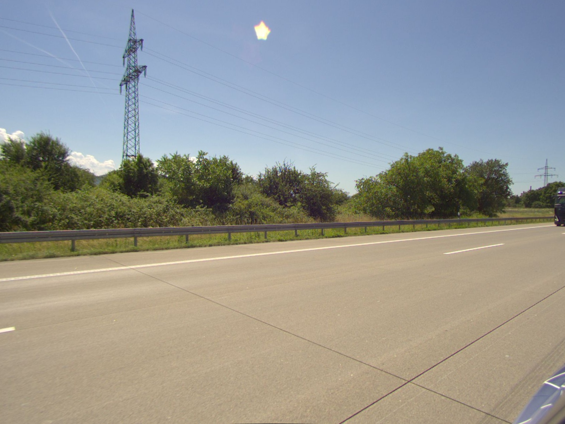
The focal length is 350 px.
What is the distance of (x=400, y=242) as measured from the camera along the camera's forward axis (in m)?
15.1

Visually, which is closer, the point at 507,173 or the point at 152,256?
the point at 152,256

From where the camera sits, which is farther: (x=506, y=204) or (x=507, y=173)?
(x=506, y=204)

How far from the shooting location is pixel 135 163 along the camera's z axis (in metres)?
32.7

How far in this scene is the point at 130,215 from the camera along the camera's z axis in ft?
63.8

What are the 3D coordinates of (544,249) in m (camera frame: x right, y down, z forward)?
(9.55, 1.31, 13.05)

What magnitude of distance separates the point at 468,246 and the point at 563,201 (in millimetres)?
30600

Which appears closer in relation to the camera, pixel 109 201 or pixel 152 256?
pixel 152 256

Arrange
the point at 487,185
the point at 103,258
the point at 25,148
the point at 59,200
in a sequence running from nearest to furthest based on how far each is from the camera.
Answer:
the point at 103,258 → the point at 59,200 → the point at 25,148 → the point at 487,185

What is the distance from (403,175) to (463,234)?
2142 centimetres

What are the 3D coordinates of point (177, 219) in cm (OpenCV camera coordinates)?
(-653, 48, 2162)

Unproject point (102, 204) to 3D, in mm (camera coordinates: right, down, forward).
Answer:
(-10610, -436, 20457)

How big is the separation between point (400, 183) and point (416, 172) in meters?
2.57

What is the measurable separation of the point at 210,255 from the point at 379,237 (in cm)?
997

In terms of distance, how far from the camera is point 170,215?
2173 cm

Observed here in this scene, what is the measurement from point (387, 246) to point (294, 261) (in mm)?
5392

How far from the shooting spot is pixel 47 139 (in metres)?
28.9

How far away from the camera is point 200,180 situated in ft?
85.4

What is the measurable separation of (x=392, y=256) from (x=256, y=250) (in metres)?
4.44

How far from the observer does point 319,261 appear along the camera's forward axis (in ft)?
32.0

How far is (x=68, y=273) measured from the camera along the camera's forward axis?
773 cm

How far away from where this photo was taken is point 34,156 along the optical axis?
2881 cm

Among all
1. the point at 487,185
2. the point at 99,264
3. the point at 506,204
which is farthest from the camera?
the point at 506,204
